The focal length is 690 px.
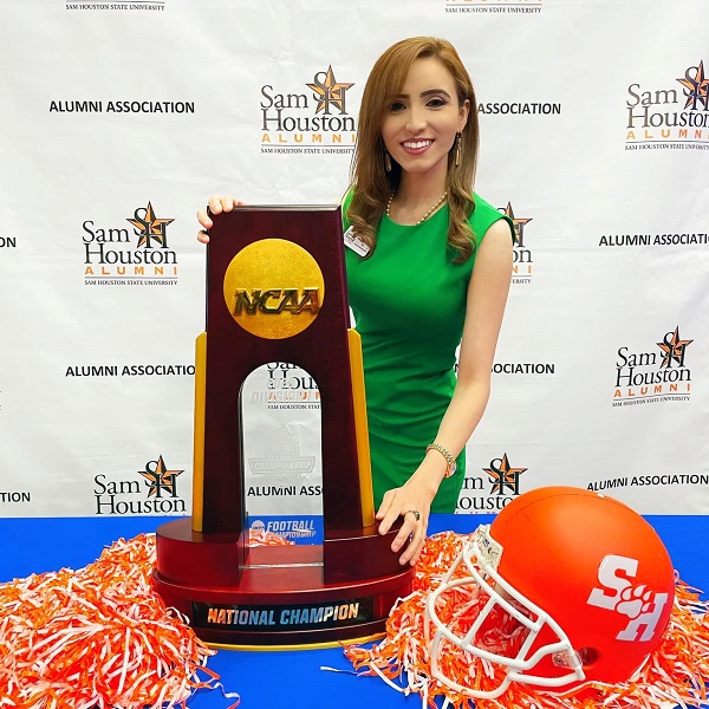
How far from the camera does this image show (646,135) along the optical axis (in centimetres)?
236

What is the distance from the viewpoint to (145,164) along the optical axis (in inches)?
91.9

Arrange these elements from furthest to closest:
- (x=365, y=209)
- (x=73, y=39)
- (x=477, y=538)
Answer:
1. (x=73, y=39)
2. (x=365, y=209)
3. (x=477, y=538)

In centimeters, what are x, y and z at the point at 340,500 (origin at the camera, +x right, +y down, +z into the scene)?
(-2, 22, 102)

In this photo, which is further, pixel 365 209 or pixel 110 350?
pixel 110 350

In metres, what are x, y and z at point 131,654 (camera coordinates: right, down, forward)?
(-0.28, 0.38, 0.87)

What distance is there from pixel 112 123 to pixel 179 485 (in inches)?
49.8

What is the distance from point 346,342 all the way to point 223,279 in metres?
0.19

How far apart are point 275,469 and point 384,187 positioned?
0.65 meters

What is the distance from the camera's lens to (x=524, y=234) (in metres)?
2.42

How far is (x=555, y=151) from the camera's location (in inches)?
93.0

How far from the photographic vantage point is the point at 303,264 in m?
0.97

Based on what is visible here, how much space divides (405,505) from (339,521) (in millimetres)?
107

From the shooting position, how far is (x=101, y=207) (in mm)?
2355

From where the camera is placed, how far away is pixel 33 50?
7.39 ft

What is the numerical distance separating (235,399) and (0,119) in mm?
1815

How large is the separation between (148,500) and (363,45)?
1746mm

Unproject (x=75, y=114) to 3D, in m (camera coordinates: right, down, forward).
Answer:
(-0.93, -0.80, 2.30)

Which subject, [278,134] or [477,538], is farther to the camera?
[278,134]

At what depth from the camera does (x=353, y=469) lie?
3.35ft

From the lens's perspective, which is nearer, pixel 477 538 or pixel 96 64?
pixel 477 538

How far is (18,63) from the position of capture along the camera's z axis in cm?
225

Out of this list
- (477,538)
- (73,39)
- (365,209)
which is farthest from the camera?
(73,39)
